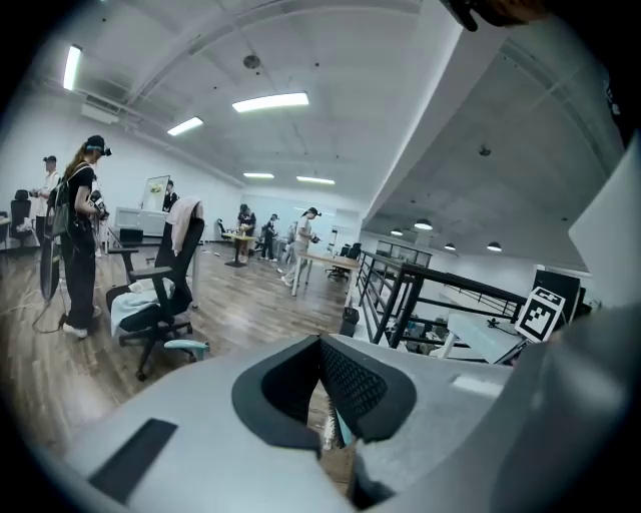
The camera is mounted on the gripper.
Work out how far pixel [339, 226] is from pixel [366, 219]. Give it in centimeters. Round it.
110 cm.

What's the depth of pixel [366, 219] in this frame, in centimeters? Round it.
523 cm.

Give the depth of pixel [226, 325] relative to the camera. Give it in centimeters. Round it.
134 cm.

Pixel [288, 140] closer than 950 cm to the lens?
Yes.

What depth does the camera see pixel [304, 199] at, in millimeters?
5601 mm.

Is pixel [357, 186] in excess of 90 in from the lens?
Yes.

